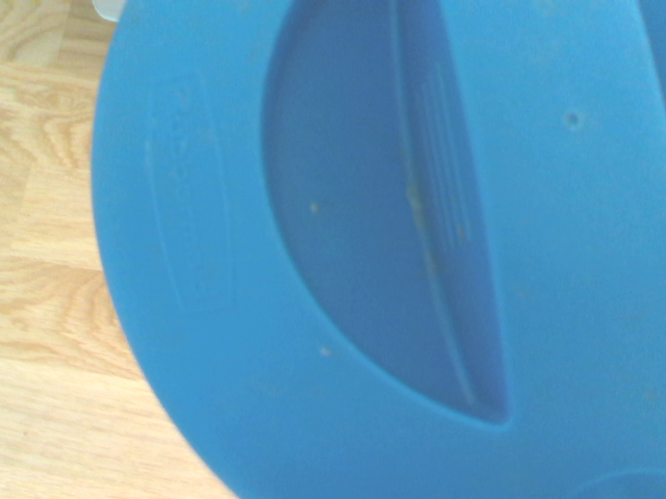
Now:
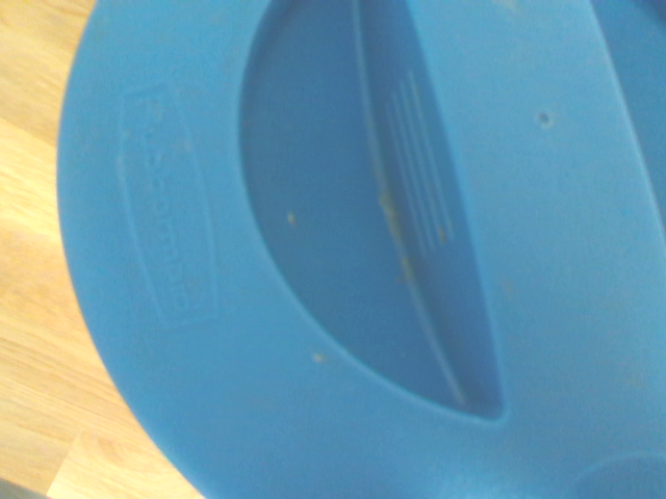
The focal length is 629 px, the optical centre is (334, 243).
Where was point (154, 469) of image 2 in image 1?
out of view
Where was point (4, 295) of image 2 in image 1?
out of view
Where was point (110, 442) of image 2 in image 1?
out of view
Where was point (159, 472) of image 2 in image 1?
out of view
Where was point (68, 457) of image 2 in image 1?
out of view
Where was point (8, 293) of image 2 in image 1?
out of view
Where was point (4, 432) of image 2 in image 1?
out of view
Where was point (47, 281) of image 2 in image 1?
out of view
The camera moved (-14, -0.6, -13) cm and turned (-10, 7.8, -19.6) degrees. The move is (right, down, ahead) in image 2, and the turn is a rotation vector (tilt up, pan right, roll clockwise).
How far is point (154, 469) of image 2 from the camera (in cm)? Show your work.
In image 1: out of view, so can't triangulate
Depth ≈ 42.1 cm
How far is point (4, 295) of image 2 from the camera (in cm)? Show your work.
In image 1: out of view, so can't triangulate
Depth ≈ 39.6 cm
